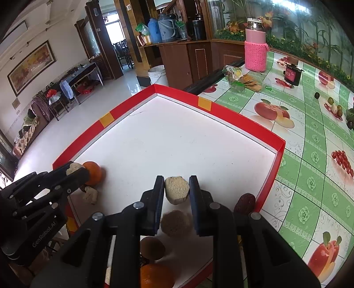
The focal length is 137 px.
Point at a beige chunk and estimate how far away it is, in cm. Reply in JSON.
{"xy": [177, 189], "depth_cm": 11.4}
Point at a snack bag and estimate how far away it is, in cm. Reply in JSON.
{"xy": [241, 78], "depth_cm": 23.9}
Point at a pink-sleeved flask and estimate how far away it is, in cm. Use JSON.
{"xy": [255, 47], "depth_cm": 27.5}
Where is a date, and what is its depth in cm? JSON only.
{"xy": [244, 203], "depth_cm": 11.2}
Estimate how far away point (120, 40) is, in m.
3.181
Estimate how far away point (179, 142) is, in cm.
18.9
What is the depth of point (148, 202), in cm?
8.0
